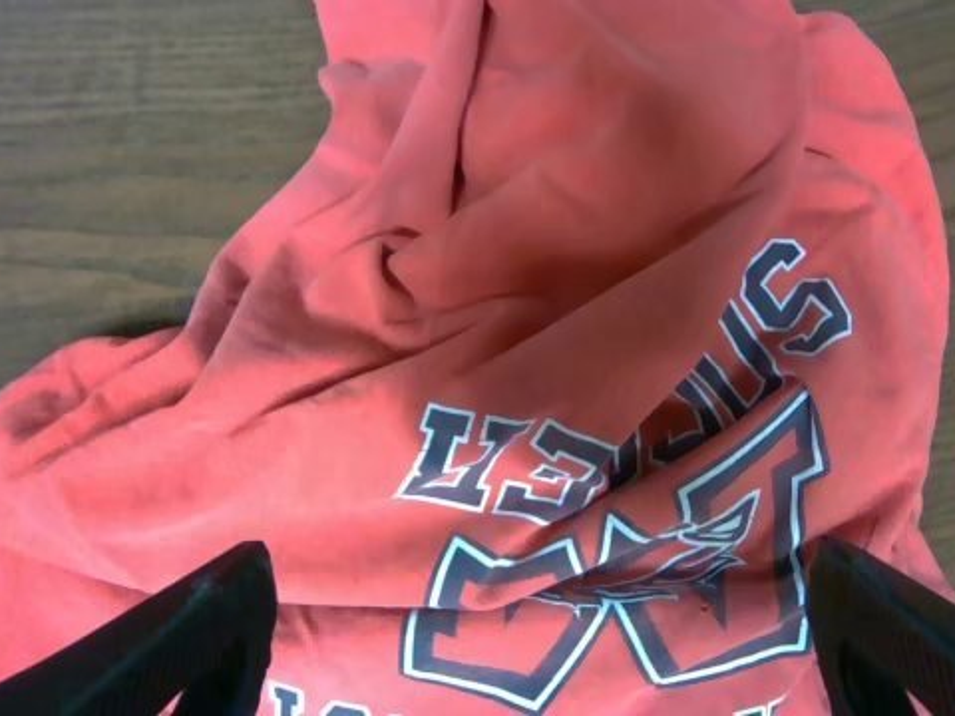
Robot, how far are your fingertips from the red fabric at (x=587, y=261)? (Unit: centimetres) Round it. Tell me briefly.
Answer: roughly 14 centimeters
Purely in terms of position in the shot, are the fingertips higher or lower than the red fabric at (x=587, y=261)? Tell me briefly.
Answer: The fingertips are lower in the shot.
